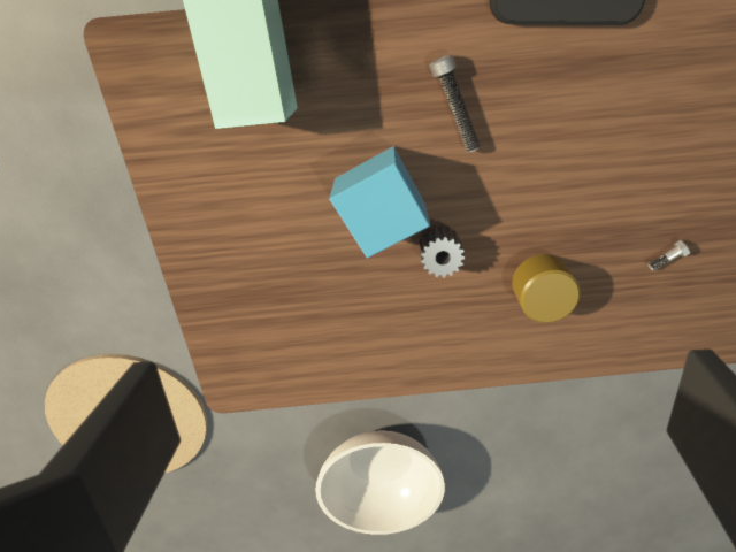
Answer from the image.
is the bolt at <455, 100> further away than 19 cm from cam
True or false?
True.
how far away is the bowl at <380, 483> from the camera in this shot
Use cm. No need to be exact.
~39 cm.
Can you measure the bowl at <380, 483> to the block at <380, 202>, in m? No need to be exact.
~0.23 m.
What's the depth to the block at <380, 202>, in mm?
~255 mm.
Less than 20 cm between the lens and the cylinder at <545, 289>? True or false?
False.
